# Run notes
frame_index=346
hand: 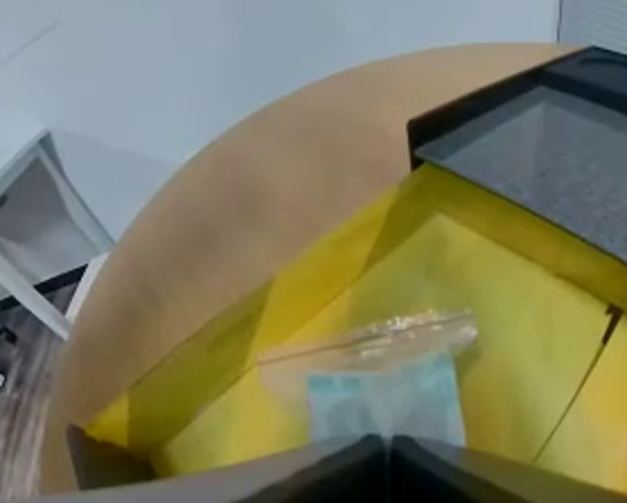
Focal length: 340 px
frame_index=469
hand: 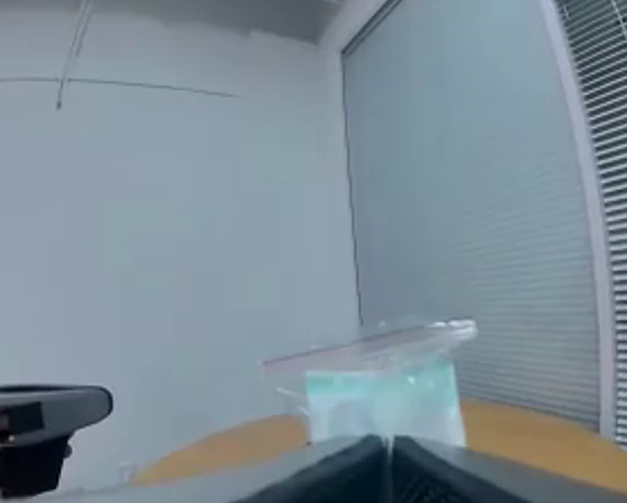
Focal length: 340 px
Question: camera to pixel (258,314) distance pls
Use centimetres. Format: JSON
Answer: {"estimate_cm": 173.1}

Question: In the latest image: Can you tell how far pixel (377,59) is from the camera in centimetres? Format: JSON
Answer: {"estimate_cm": 152.8}

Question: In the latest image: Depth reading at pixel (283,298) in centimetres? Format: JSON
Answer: {"estimate_cm": 179.4}

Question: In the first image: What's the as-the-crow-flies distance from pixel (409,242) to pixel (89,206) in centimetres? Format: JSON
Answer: {"estimate_cm": 178.1}

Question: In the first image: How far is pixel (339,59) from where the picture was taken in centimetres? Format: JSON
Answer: {"estimate_cm": 120.1}

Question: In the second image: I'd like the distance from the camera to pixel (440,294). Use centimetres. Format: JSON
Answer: {"estimate_cm": 113.7}

